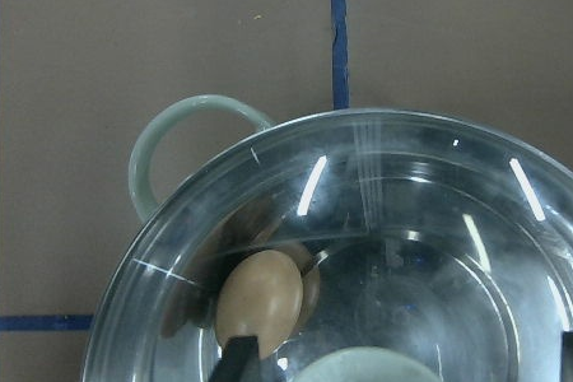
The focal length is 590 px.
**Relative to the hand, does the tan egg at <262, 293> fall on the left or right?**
From what I can see, left.

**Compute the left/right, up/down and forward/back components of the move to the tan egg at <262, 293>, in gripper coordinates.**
It's 62 mm to the left, 33 mm down and 133 mm forward.

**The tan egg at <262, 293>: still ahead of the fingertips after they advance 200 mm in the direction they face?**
No.

